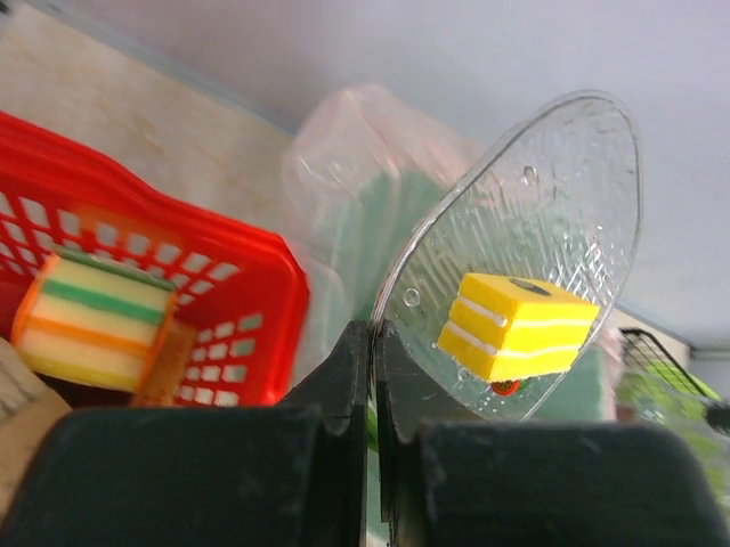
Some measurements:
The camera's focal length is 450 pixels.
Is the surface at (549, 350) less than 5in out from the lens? no
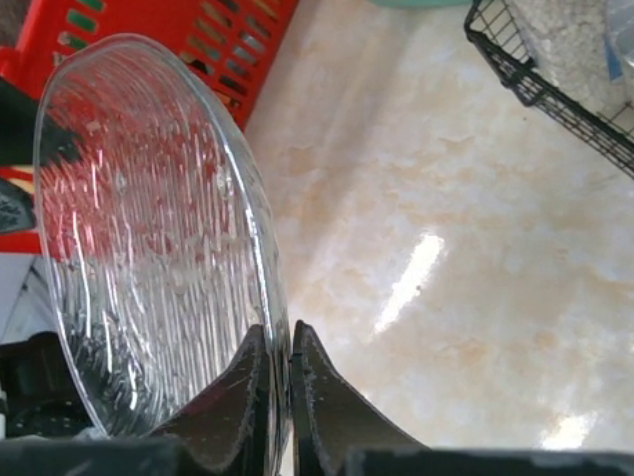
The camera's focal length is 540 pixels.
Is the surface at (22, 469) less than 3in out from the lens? yes
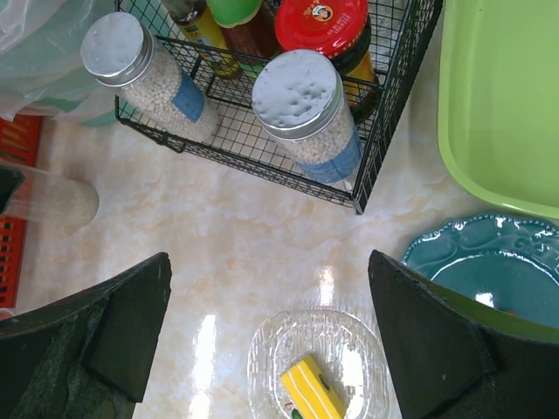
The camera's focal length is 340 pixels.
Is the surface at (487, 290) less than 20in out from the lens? yes
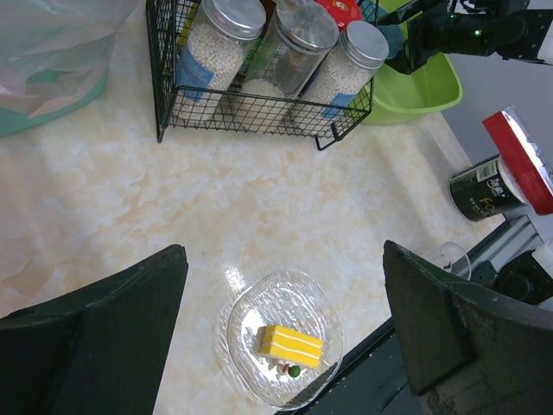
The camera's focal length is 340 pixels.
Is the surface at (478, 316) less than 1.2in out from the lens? no
